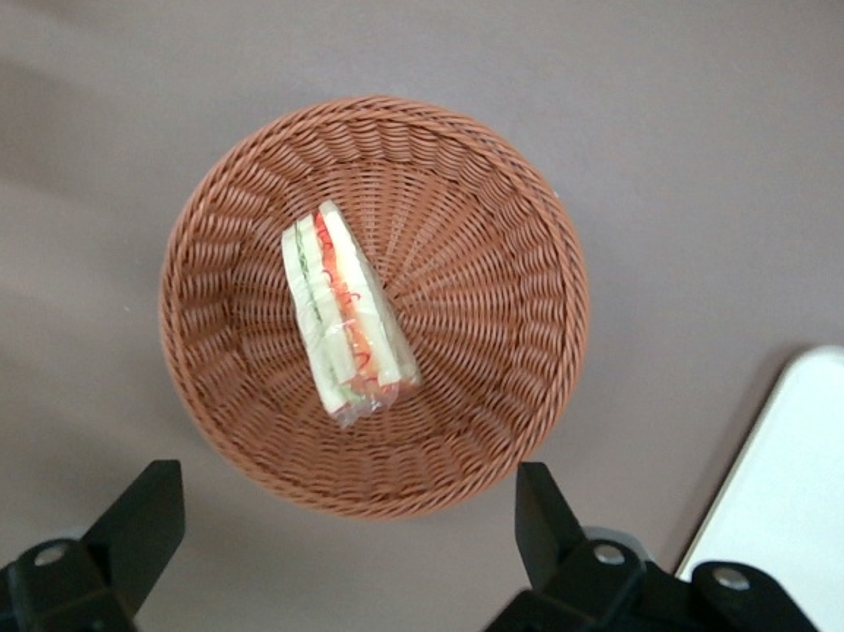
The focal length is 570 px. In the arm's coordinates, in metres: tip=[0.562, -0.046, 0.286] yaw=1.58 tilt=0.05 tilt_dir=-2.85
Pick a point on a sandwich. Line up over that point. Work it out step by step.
Sandwich: at (345, 316)
Going straight down, the gripper lands at: (377, 347)
Offset right in the picture ≈ -0.019 m
Offset up in the picture ≈ 0.015 m
Picture right, in the arm's axes = (cos(yaw), sin(yaw)) = (cos(1.58), sin(1.58)) = (-0.009, 1.000)
Picture up, in the arm's axes = (-sin(yaw), cos(yaw)) = (-1.000, -0.009)
Move = offset right * picture right + offset up * picture up = -0.019 * (-0.009, 1.000) + 0.015 * (-1.000, -0.009) = (-0.015, -0.019) m
New position = tip + move = (0.562, -0.046) + (-0.015, -0.019) = (0.547, -0.065) m
Distance to move = sqrt((-0.015)^2 + (-0.019)^2) = 0.024 m
Lined up before the move (within 0.02 m)? 0.024 >= 0.02, so no
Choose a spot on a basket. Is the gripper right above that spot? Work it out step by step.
Basket: at (509, 370)
Going straight down, the gripper lands at: (377, 347)
Offset right in the picture ≈ 0.096 m
Offset up in the picture ≈ -0.042 m
Picture right, in the arm's axes = (cos(yaw), sin(yaw)) = (cos(1.58), sin(1.58)) = (-0.009, 1.000)
Picture up, in the arm's axes = (-sin(yaw), cos(yaw)) = (-1.000, -0.009)
Move = offset right * picture right + offset up * picture up = 0.096 * (-0.009, 1.000) + (-0.042) * (-1.000, -0.009) = (0.041, 0.096) m
New position = tip + move = (0.562, -0.046) + (0.041, 0.096) = (0.603, 0.050) m
Distance to move = sqrt(0.041^2 + 0.096^2) = 0.104 m
Lined up (within 0.02 m)? 0.104 >= 0.02, so no
